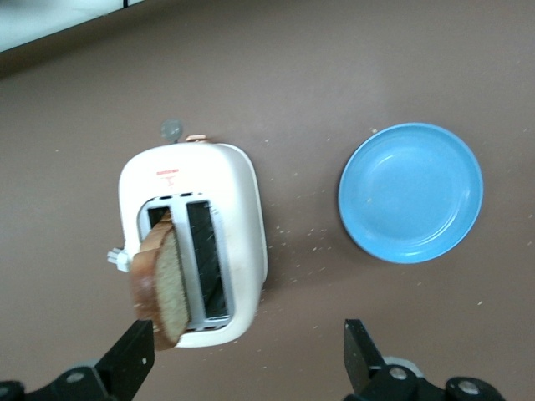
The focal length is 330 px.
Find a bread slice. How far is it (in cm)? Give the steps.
Location: (156, 276)
Edge pixels: (149, 233), (168, 348)
Size in pixels = √((168 - 149)² + (348 - 233)²) = 117 px
Actual size ≈ 10.6 cm
Depth = focal length × actual size / size in pixels = 330 × 10.6 / 117 = 29.9 cm
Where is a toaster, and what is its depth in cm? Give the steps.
Location: (203, 181)
Edge pixels: (180, 142), (193, 346)
Size in pixels = √((193 - 180)² + (346 - 142)²) = 204 px
Actual size ≈ 21.8 cm
Depth = focal length × actual size / size in pixels = 330 × 21.8 / 204 = 35.3 cm
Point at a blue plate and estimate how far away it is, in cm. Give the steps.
Location: (411, 188)
Edge pixels: (338, 192), (482, 192)
Size in pixels = 482 - 338 = 144 px
Actual size ≈ 19.9 cm
Depth = focal length × actual size / size in pixels = 330 × 19.9 / 144 = 45.6 cm
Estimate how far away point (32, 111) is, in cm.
48.3
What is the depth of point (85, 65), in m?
0.471
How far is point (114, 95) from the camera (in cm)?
47.5
